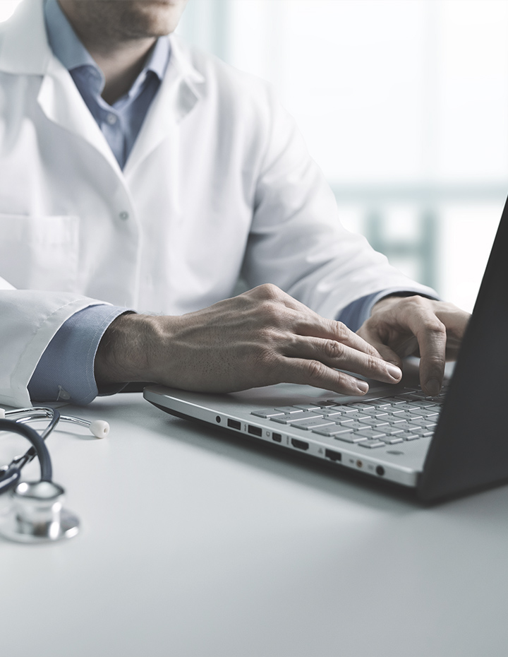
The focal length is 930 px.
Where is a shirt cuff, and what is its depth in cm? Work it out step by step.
Location: (73, 358)
Opposite edges: (49, 400), (104, 304)
Apparent size = √((104 - 49)² + (400 - 304)²) = 111 px
Actual size ≈ 11.3 cm
Distance = focal length · actual size / apparent size = 930 · 11.3 / 111 = 94.7 cm
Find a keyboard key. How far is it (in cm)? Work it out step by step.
Location: (311, 423)
Opposite edges: (289, 424), (334, 422)
Apparent size = √((334 - 289)² + (424 - 422)²) = 45 px
Actual size ≈ 3.9 cm
Distance = focal length · actual size / apparent size = 930 · 3.9 / 45 = 80.6 cm
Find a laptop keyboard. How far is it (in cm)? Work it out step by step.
Location: (364, 417)
Opposite edges: (252, 415), (437, 416)
Apparent size = √((437 - 252)² + (416 - 415)²) = 185 px
Actual size ≈ 16.2 cm
Distance = focal length · actual size / apparent size = 930 · 16.2 / 185 = 81.4 cm
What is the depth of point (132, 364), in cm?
95.9
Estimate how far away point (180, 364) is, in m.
0.933
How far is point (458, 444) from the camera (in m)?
0.672
